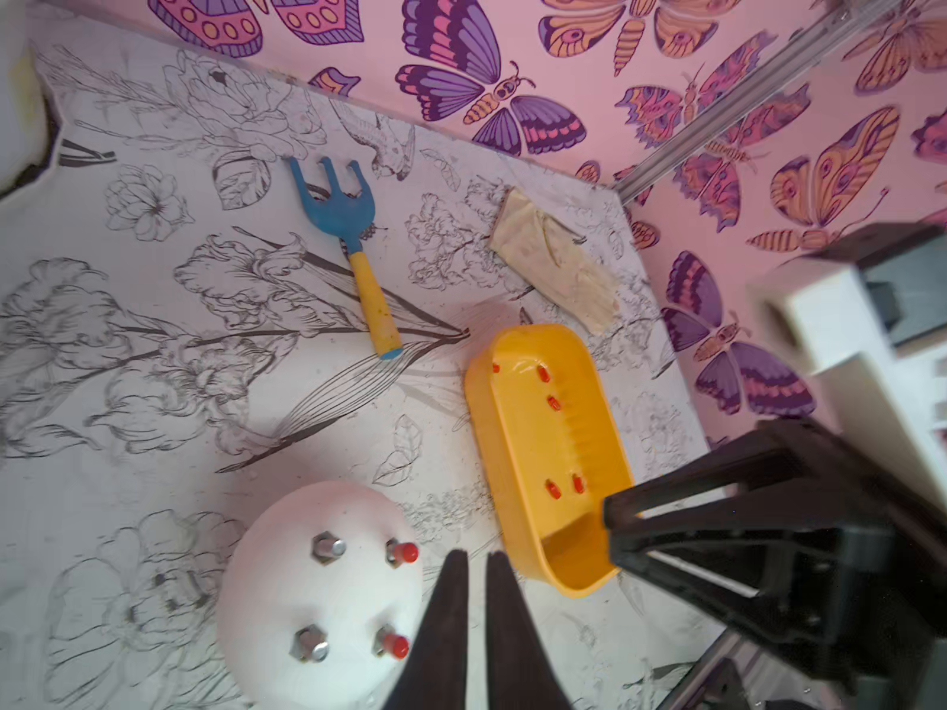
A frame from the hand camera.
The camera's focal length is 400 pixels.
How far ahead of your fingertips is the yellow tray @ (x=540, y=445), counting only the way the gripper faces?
30.9 cm along the approach axis.
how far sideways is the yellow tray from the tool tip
It comes to 7.2 cm to the right.
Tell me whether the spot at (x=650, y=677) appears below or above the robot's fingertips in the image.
In the image, the spot at (x=650, y=677) is below the robot's fingertips.
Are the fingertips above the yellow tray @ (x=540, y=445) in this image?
No.
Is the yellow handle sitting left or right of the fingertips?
Left, judging by the image.
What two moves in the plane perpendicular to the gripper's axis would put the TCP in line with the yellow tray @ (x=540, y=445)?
Shift 7.2 cm to the right and 22.0 cm down.
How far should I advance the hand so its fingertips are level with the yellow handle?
Approximately 28.9 cm.
